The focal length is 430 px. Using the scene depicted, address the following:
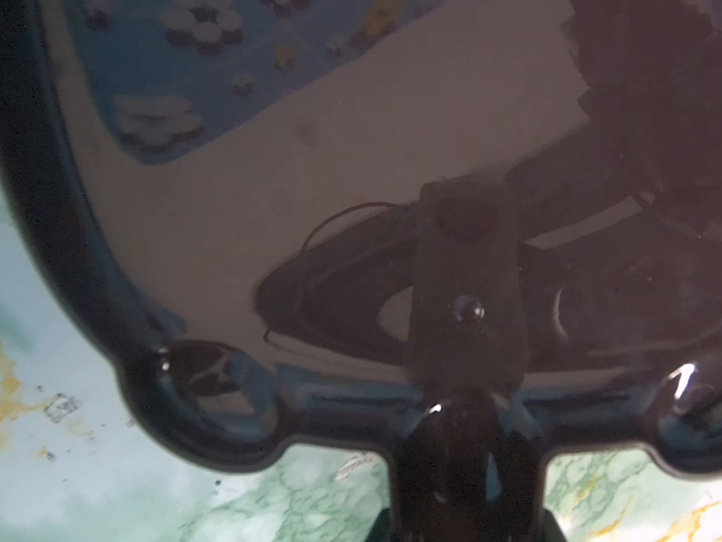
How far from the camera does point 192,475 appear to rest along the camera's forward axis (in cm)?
13.5

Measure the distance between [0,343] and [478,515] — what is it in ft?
0.41

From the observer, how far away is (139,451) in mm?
135

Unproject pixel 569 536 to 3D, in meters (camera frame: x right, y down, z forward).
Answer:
(0.064, 0.077, 0.119)

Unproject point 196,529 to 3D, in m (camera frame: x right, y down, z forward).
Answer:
(-0.046, 0.072, 0.139)

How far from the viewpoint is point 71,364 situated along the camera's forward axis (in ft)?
0.43

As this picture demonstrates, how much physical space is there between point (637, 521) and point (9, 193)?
0.18m

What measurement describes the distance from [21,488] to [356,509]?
93 millimetres

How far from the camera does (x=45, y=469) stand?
0.14m

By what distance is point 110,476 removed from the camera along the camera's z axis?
13.9 cm

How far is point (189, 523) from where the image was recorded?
139 millimetres

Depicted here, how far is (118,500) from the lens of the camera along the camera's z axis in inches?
5.53

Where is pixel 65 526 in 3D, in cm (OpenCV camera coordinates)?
(-8.2, 6.9, 14.6)

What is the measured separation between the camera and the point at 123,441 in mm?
135

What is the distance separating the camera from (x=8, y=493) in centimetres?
14.5
